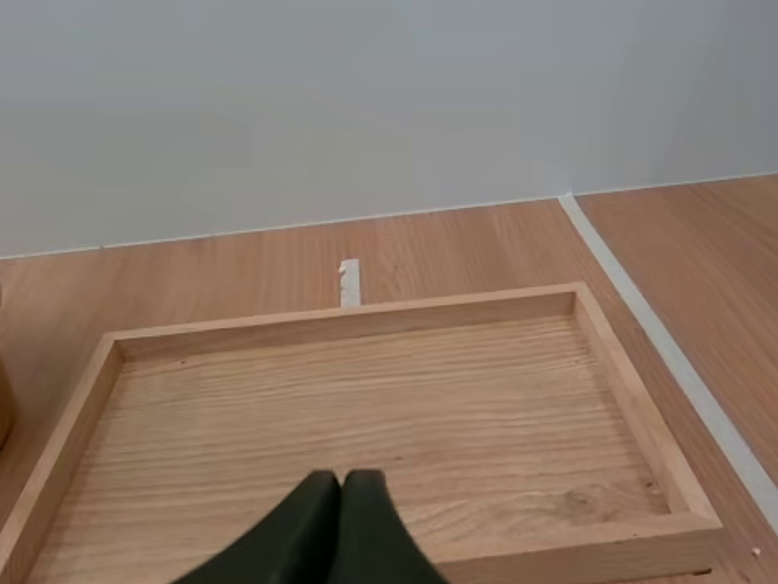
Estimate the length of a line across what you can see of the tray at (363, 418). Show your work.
True size ≈ 26.0 cm
Edges: (20, 493), (665, 426)
Size in pixels = √((665 - 20)² + (493 - 426)²) = 648 px
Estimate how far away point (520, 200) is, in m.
0.479
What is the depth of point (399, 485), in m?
0.262
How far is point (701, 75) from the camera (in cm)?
43.2
